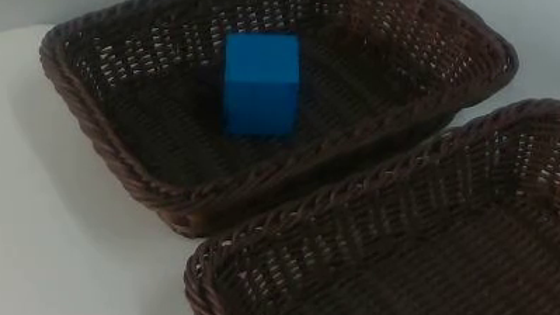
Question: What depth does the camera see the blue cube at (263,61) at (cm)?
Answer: 57.0 cm or so.

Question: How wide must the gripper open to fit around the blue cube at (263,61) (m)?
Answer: My estimate is 0.047 m.

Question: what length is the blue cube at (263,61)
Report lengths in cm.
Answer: Around 6.9 cm, longest side.

